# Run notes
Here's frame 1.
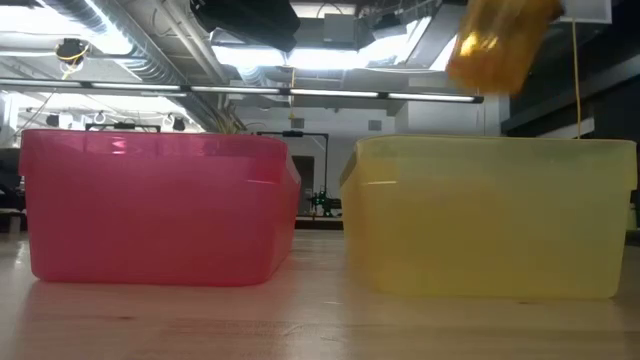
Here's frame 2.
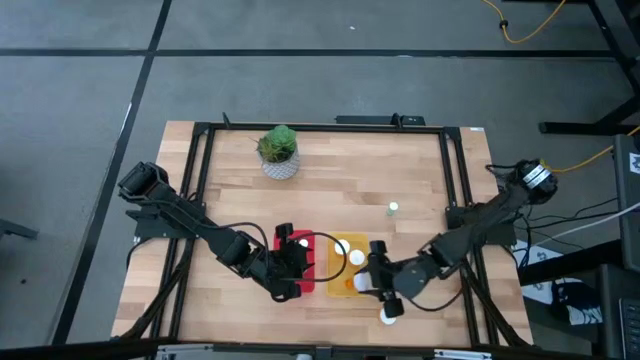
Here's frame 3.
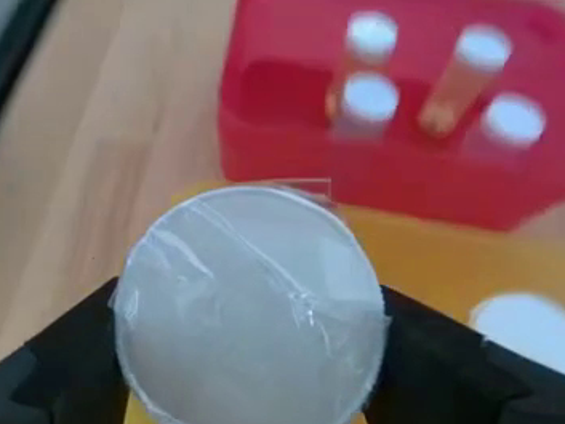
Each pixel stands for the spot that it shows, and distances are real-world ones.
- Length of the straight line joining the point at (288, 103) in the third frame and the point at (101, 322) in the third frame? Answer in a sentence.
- My estimate is 27.3cm.
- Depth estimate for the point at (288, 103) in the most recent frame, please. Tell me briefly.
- 33.5cm, roughly.
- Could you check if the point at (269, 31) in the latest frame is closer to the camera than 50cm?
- Yep
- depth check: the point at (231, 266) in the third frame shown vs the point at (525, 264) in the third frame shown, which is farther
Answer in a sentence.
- I think the point at (525, 264) in the third frame shown.
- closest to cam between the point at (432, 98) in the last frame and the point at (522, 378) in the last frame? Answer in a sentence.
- The point at (522, 378) in the last frame is nearer the lens.
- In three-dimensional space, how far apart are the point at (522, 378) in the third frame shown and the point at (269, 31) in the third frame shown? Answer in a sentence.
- The distance is about 28.6cm.
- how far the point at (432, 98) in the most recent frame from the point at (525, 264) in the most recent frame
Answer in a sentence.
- They're about 12.7cm apart.
